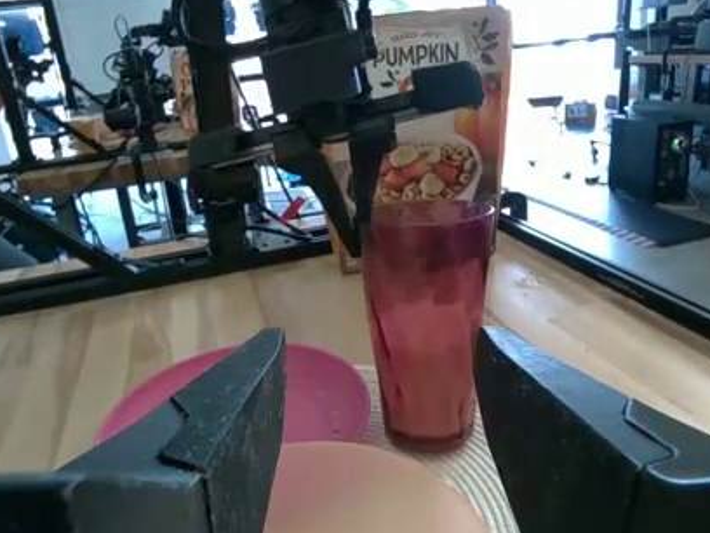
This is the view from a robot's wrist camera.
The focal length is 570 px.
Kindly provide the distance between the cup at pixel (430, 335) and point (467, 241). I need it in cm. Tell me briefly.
Approximately 6.2 cm.
